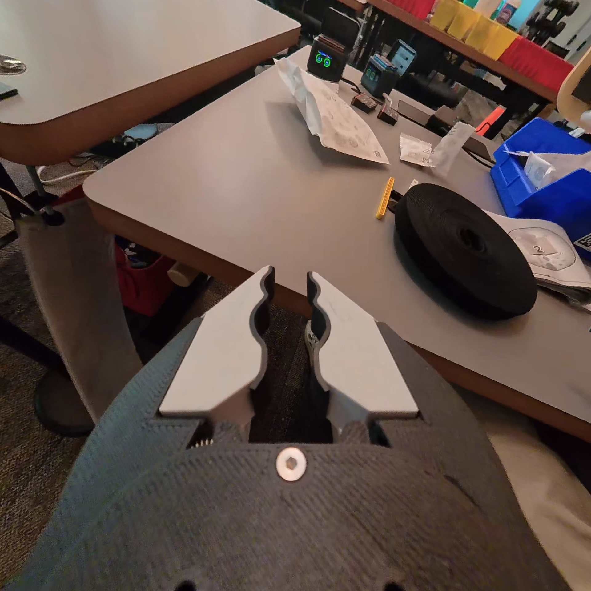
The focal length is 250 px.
[request] how far the surface at (432,375) from the surface at (482,269)
Give it in inches.
[reply] I'd say 10.0 inches.
[request] Is the surface at (432,375) nearer to the camera than the surface at (82,482), or the other way round?
[reply] The surface at (82,482) is nearer the lens.
[request] Which is farther away in this picture, the surface at (186,225) or the surface at (553,449)?
[reply] The surface at (553,449), it's more distant.
[request] How far is the surface at (482,269) from me, looking through this camera in inches?
[reply] Somewhere near 10.4 inches.
[request] distance from camera to the surface at (287,272) in inches?
[reply] It's 8.8 inches away.
[request] Work out how far the surface at (259,168) is from the camera's viewpoint. Give it in inches.
[reply] The depth is 11.5 inches.
[request] Can you estimate how far the surface at (82,482) is from the surface at (287,272) in inches?
[reply] About 7.3 inches, straight-line.
